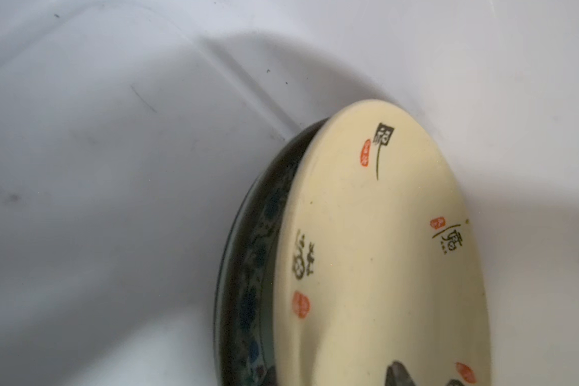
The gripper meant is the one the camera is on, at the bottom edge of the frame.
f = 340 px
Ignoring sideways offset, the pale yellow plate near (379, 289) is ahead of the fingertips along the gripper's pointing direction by 4.5 cm.
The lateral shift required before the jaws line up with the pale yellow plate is 2.0 cm to the right.
